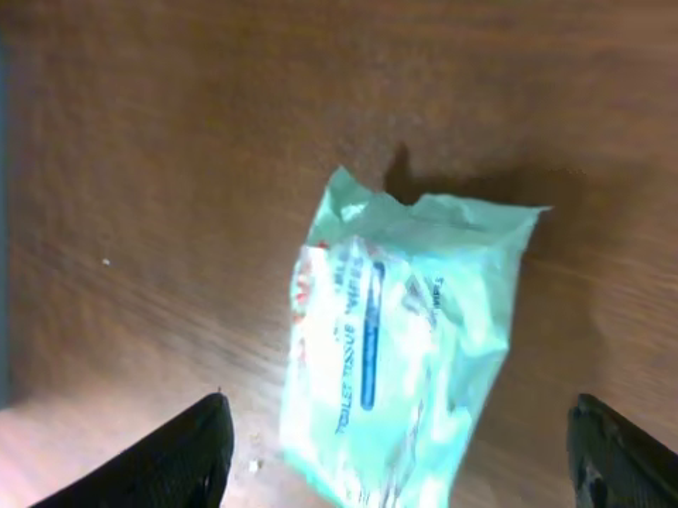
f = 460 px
fingertip distance (the pack) ... 4 centimeters
